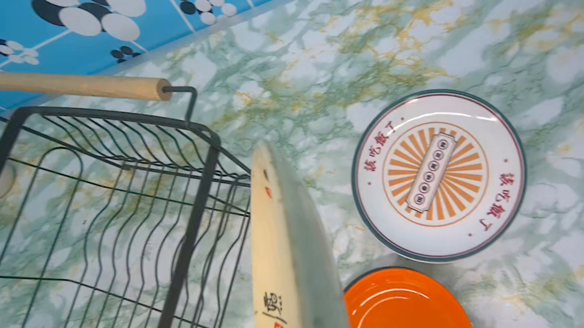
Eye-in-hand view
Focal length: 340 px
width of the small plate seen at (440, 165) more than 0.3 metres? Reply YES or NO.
NO
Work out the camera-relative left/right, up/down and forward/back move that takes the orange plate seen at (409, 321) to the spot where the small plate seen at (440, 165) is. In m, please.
right: 0.036 metres; up: 0.153 metres; forward: 0.018 metres
